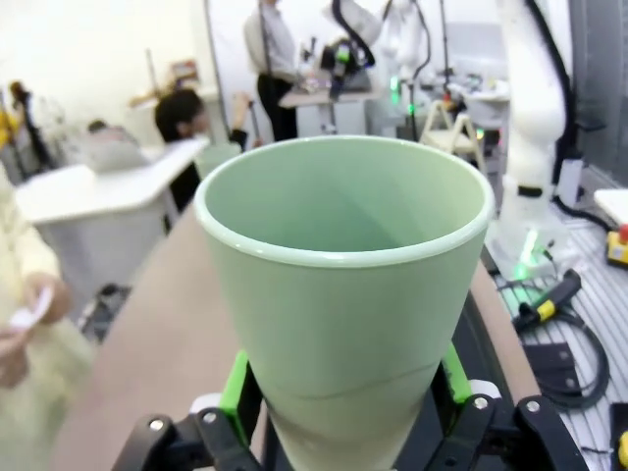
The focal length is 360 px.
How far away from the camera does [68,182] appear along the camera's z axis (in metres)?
1.269

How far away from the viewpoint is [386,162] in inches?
4.80

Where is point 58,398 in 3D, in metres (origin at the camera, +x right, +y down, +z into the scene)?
(-0.433, 0.266, 0.452)

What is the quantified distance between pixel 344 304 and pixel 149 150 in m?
1.551

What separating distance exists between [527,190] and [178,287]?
70.2 centimetres

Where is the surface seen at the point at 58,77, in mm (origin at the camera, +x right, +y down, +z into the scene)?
(-3385, -2180, 3499)

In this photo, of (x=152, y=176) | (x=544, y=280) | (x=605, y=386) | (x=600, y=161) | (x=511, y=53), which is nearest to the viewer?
(x=605, y=386)

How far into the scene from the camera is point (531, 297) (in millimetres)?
645

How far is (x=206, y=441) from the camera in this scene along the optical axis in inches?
3.25

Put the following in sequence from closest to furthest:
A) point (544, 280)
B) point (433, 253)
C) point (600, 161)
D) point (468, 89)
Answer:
point (433, 253) → point (544, 280) → point (468, 89) → point (600, 161)

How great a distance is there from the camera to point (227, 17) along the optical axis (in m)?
2.250

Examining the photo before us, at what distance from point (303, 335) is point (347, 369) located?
0.050 ft

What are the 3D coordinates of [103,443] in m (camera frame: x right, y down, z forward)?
(-0.256, 0.245, 0.332)

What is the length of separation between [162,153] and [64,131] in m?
3.981

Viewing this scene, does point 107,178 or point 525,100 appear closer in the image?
point 525,100

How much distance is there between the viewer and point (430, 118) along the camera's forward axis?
187.5cm

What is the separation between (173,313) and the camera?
1.715 feet

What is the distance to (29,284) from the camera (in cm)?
40.7

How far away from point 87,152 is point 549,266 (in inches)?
58.22

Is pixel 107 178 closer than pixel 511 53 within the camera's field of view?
No

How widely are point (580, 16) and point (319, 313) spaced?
166.74 inches

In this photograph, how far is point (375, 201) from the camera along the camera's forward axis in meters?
0.130
